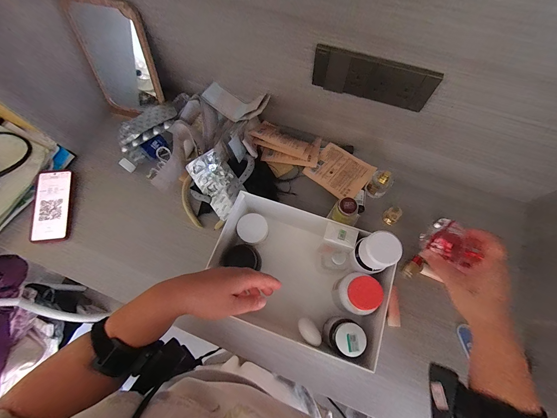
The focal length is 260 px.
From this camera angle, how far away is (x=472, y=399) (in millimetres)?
495

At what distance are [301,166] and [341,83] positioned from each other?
0.20 metres

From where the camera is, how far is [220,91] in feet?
1.89

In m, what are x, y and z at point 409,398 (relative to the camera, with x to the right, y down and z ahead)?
(0.219, 0.314, 0.427)

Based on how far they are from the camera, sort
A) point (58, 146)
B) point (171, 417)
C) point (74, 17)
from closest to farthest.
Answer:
point (171, 417) → point (74, 17) → point (58, 146)

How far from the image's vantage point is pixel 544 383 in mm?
428

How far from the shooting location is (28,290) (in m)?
0.88

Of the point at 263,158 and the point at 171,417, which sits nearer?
the point at 171,417

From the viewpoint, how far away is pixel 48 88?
0.62 m

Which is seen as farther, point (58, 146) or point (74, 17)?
point (58, 146)

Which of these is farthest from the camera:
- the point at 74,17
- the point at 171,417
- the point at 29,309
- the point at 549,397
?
the point at 29,309

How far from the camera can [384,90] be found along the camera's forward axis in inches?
16.63

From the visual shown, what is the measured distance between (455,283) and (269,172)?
1.242 ft

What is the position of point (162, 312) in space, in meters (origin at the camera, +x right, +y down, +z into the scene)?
(-0.137, 0.122, 0.303)

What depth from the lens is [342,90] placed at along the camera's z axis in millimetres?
451

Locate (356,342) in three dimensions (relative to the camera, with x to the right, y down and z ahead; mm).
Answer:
(119, 203, 390)

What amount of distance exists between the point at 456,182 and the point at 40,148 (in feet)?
3.06

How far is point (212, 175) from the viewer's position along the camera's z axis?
0.52 m

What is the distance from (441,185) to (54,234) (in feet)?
2.74

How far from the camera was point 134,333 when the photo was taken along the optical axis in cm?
29.3

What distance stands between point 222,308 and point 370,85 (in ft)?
1.35

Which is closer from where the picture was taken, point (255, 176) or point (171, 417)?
point (171, 417)

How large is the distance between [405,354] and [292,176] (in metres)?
0.41
